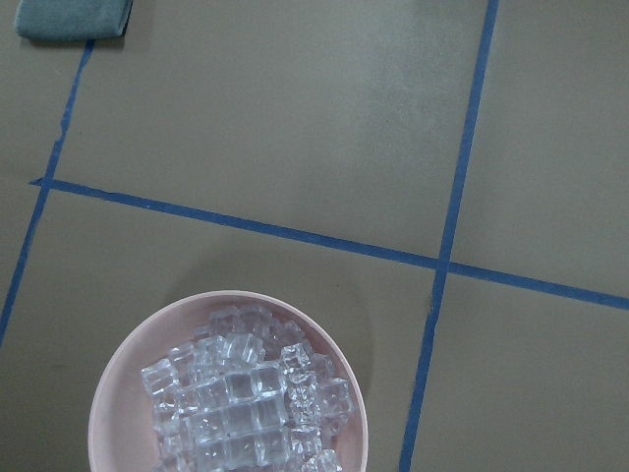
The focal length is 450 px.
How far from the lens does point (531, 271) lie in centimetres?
40.9

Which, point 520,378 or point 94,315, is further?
point 94,315

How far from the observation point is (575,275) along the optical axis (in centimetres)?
40.5

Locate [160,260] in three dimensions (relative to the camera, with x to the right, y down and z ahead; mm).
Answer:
(-151, 25, 443)

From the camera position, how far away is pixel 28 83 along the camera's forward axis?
48.6 cm

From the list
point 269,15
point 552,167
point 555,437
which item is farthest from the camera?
point 269,15

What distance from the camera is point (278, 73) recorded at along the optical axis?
1.511ft

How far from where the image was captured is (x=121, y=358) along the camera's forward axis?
1.111ft

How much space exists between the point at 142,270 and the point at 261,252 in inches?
4.67

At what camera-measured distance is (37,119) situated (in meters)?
0.478

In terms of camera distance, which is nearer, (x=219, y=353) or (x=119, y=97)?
(x=219, y=353)

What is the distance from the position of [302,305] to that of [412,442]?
0.503ft

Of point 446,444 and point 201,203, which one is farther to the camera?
point 201,203

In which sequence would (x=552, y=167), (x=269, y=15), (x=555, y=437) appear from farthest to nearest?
1. (x=269, y=15)
2. (x=552, y=167)
3. (x=555, y=437)

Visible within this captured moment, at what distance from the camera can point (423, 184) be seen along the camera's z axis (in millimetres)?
430

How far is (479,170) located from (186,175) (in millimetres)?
284

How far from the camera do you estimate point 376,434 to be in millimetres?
401

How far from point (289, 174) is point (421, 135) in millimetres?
132

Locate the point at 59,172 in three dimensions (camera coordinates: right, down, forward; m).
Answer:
(-0.264, -0.064, 0.467)

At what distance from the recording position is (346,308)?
42.0 centimetres

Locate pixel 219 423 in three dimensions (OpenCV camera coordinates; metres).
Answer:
(-0.076, 0.149, 0.360)

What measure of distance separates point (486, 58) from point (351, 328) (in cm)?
29.2

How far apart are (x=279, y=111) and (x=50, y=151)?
0.243 meters
